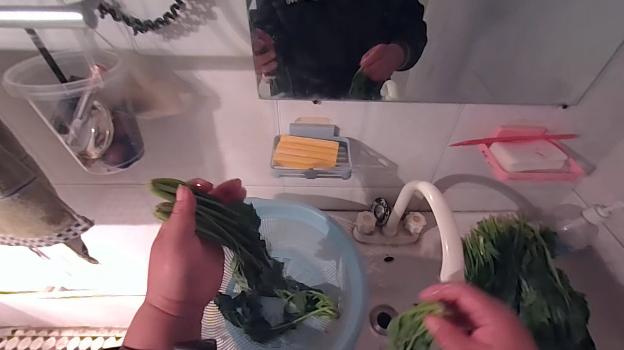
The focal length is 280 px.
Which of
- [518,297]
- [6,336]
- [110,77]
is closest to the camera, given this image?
[110,77]

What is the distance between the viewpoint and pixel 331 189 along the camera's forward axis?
593 millimetres

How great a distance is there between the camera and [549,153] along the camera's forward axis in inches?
17.49

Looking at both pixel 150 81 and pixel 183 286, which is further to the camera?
pixel 150 81

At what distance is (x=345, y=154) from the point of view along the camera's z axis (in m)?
0.480

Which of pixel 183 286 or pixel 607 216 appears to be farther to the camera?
pixel 607 216

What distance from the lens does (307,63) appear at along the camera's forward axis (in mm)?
870

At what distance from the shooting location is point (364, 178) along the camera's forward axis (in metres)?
0.574

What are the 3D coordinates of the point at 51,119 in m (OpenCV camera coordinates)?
(-0.323, -0.069, 0.351)

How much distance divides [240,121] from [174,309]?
31.6cm

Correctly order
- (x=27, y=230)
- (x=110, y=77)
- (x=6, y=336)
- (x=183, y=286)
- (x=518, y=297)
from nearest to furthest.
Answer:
(x=183, y=286), (x=110, y=77), (x=27, y=230), (x=518, y=297), (x=6, y=336)

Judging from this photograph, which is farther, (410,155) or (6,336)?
(6,336)

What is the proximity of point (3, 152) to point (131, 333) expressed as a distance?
259 millimetres

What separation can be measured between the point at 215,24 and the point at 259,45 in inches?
8.21

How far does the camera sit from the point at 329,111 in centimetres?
46.4

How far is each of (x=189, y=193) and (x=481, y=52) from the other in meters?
1.021

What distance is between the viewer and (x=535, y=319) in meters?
0.476

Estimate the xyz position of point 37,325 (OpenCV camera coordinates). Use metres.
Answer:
(-1.162, 0.639, 1.199)

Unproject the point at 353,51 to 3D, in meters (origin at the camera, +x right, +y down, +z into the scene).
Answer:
(0.112, -0.334, 0.762)

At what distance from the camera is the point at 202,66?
41.5 cm

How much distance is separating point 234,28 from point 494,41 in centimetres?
83.3

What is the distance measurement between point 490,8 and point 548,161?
63.5 cm

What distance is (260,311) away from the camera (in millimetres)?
497
